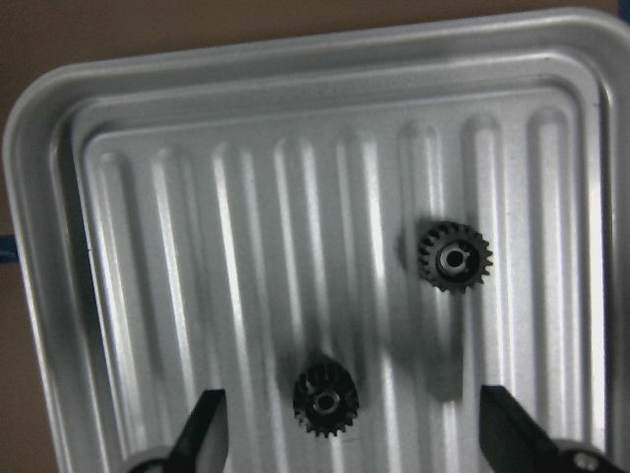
Can I get the width of the bearing gear @ (454, 253)? Round it.
Approx. 2 cm.
What's the as-the-crow-flies distance from the ribbed metal tray @ (223, 204) to the bearing gear @ (454, 253)? Round it.
Approx. 8 cm.
